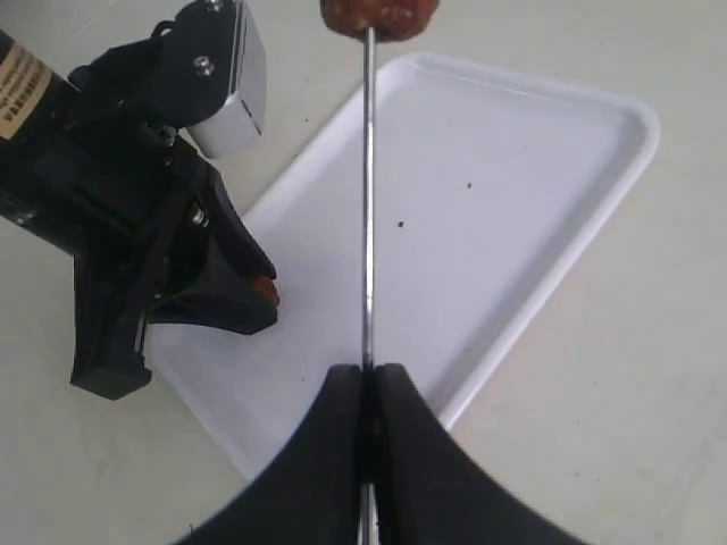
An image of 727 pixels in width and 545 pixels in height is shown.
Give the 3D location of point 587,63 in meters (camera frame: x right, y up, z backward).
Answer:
(0.128, 0.106, -0.320)

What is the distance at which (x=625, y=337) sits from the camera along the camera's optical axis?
0.760ft

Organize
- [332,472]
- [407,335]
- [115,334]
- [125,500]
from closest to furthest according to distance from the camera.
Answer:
[332,472]
[115,334]
[407,335]
[125,500]

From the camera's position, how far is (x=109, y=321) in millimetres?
189

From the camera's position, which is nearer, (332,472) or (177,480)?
(332,472)

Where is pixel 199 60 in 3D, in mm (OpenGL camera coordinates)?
(-52, 61, -180)

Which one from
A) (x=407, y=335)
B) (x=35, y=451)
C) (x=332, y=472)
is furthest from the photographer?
(x=35, y=451)

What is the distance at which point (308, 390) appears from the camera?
0.28 m

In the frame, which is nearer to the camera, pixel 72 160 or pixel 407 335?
pixel 72 160

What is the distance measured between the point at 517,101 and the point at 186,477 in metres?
0.27

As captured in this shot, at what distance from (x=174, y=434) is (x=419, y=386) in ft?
0.47

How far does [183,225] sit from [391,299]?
11.3 centimetres

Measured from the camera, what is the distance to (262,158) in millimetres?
402

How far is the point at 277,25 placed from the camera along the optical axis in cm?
49.5

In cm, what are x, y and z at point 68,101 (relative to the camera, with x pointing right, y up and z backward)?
(-10.1, 5.1, -19.4)

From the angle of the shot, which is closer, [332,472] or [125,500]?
[332,472]

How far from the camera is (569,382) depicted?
231mm

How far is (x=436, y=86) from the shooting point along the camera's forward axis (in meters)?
0.36

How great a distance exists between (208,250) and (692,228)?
208 mm

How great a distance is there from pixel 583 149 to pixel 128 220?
0.717 feet

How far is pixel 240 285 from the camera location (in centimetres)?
26.1

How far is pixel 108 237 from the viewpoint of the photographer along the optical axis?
205 millimetres

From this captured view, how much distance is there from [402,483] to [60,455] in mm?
330
